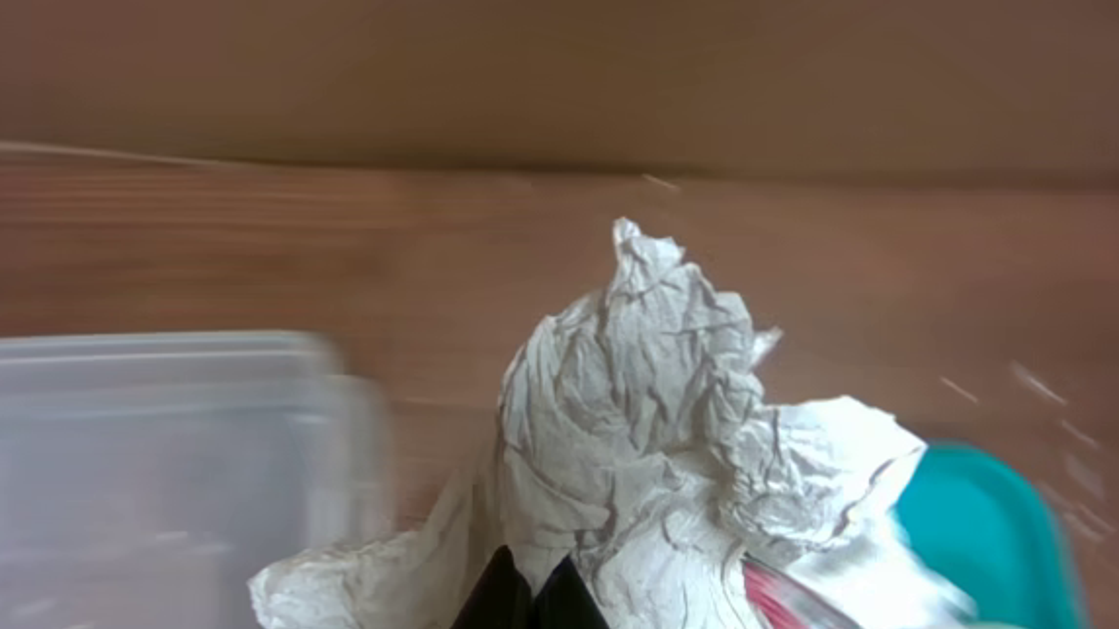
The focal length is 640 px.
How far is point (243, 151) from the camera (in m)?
0.402
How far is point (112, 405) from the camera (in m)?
0.392
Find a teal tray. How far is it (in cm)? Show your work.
Location: (985, 534)
Opposite edges: (971, 595), (1052, 518)
Apparent span = √((1052 − 971)² + (595 − 518)²) = 112 px
Physical span ≈ 5.9 cm
Distance from the camera = focal length × physical span ÷ apparent span = 640 × 5.9 ÷ 112 = 33.7 cm
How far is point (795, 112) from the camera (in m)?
0.349
